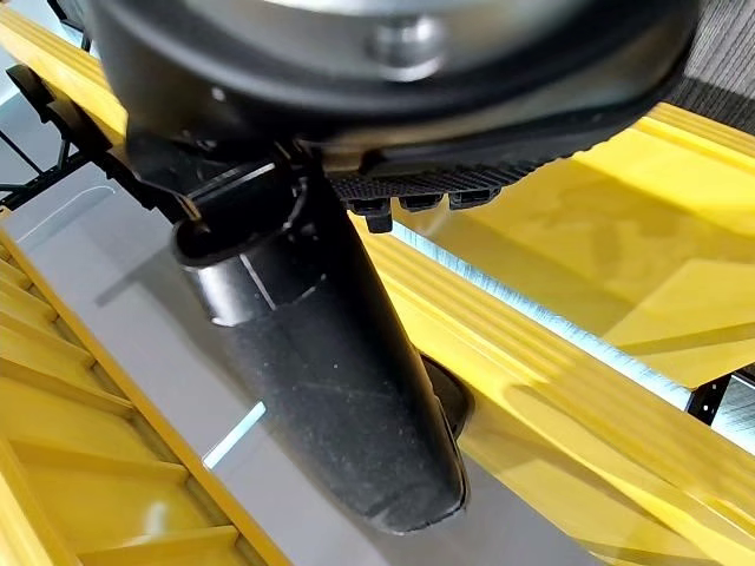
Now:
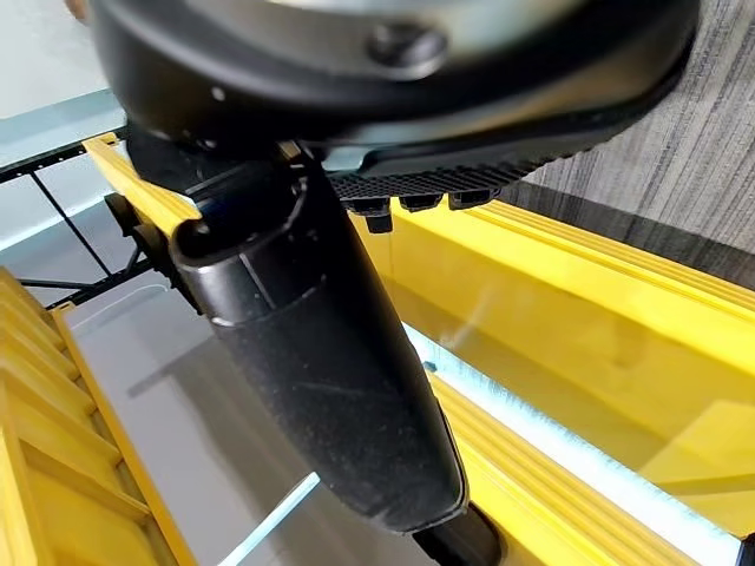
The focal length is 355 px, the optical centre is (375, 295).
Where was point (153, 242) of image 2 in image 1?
[73, 120]
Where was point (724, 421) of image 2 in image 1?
[695, 281]
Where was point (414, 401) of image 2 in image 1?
on the gripper
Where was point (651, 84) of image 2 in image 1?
on the gripper
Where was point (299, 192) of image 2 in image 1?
on the gripper
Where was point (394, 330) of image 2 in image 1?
on the gripper
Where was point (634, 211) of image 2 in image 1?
hidden
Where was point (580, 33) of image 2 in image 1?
on the gripper
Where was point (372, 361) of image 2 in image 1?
on the gripper
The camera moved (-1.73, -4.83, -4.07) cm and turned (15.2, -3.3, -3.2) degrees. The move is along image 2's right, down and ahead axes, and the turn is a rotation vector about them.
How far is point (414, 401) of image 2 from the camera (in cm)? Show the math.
In image 1: it moves with the camera, so can't triangulate
Estimated depth ~ 7.6 cm
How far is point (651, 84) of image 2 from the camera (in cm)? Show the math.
In image 1: it moves with the camera, so can't triangulate
Estimated depth ~ 4.8 cm
